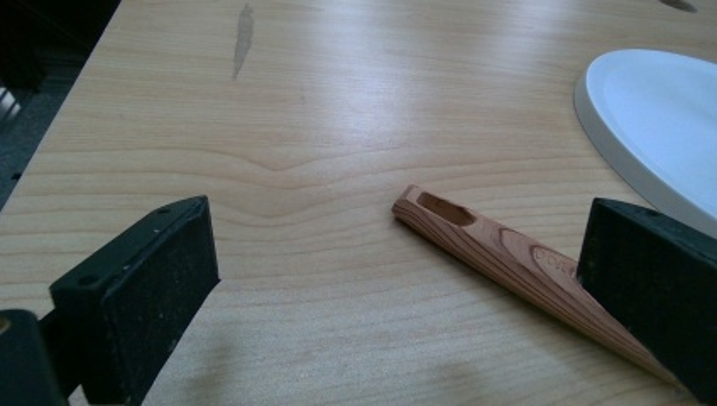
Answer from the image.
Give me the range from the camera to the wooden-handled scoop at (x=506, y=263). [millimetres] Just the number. 131
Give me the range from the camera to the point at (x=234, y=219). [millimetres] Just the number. 139
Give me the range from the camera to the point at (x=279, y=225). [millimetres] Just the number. 140
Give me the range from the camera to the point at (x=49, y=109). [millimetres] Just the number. 1057
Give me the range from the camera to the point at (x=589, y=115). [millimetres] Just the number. 217
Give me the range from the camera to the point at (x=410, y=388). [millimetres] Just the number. 110
